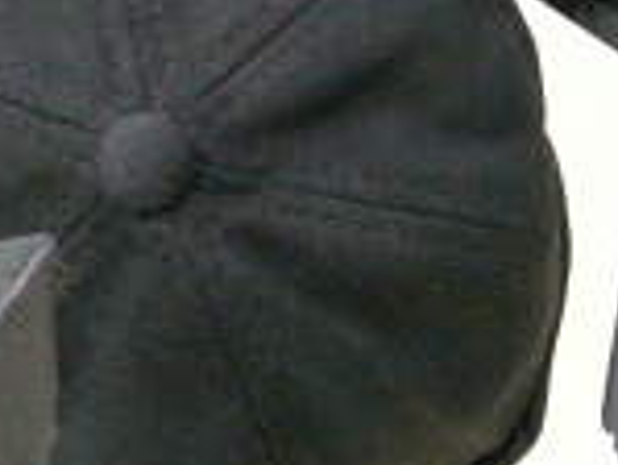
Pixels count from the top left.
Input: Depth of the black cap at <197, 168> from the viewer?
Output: About 15 cm
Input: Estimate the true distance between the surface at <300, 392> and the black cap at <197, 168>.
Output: About 5 cm
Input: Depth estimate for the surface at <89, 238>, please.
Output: About 15 cm
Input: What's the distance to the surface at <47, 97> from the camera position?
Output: About 15 cm
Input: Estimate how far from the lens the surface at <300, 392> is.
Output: About 17 cm
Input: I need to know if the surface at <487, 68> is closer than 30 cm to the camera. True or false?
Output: True
